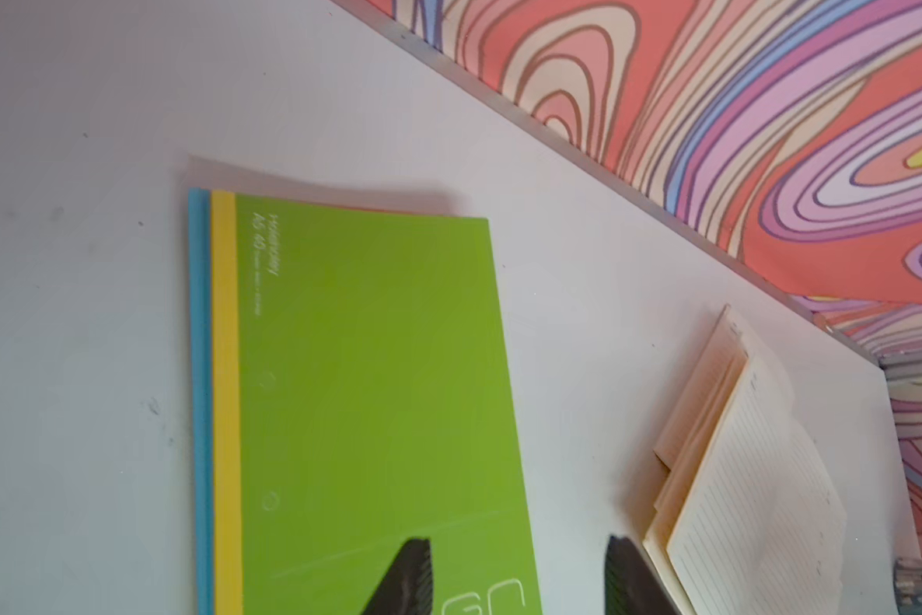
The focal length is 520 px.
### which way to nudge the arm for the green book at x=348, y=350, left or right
Left.

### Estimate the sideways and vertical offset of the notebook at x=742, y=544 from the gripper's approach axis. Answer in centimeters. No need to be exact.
It's 18 centimeters right and 27 centimeters down.

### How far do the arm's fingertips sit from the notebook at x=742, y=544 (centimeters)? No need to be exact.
approx 38 centimeters

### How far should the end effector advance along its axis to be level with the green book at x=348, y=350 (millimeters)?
Around 146 millimeters to go.

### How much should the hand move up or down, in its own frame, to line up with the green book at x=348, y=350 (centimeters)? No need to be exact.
Move the gripper 6 centimeters down.

